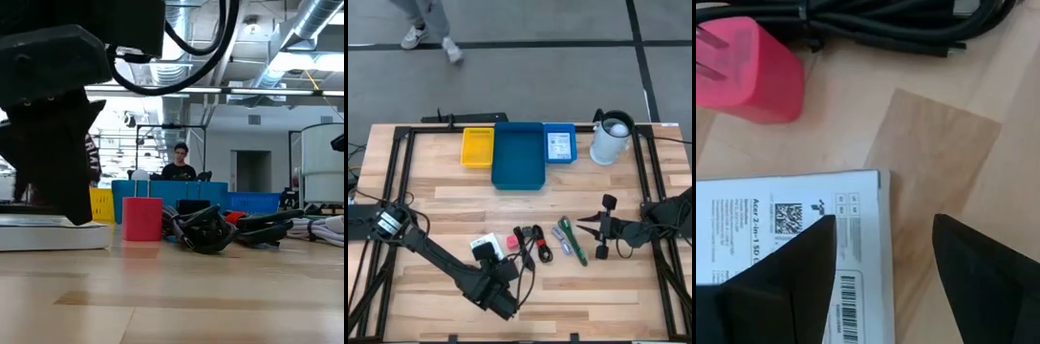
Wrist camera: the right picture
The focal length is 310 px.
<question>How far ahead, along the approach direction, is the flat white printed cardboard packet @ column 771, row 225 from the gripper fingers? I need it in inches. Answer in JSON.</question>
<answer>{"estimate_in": 0.7}</answer>
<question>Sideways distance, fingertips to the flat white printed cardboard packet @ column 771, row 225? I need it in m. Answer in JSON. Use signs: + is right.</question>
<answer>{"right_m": -0.047}</answer>
